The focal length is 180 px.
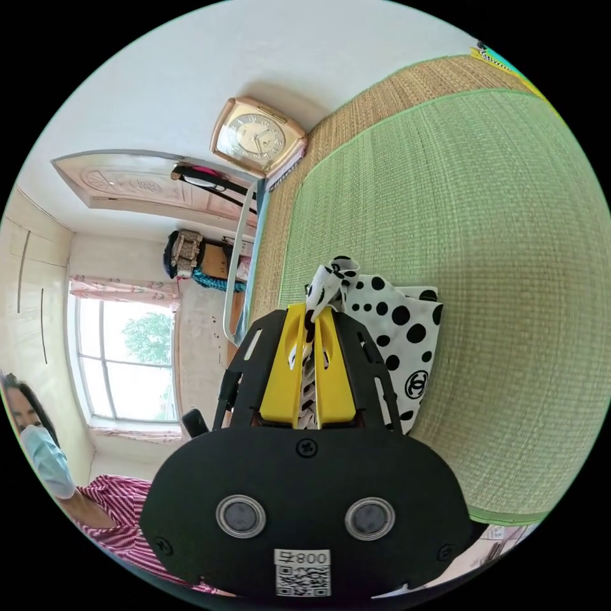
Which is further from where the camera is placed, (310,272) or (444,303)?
(310,272)

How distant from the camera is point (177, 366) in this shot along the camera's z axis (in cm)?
184.9

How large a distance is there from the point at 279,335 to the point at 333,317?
3.4 centimetres

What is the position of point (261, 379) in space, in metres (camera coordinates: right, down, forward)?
(-0.018, 0.028, 0.071)

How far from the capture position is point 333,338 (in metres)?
0.091

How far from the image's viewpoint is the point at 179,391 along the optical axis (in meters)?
1.884

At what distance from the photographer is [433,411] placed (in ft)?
0.451

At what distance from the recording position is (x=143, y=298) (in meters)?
1.481

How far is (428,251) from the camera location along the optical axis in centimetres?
16.2

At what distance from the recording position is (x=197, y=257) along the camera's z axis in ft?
4.601

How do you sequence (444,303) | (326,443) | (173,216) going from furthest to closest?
(173,216)
(444,303)
(326,443)

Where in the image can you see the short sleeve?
(394, 337)

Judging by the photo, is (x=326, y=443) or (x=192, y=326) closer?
(x=326, y=443)

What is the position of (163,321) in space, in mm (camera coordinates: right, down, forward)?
(-1700, 111, 1770)

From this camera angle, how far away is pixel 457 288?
136 millimetres

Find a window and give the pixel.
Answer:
[126,363]

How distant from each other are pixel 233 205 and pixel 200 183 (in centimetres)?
41.7

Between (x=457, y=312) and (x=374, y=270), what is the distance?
120 millimetres

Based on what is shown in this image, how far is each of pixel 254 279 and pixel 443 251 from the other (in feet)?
1.801

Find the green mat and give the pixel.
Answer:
(477, 254)
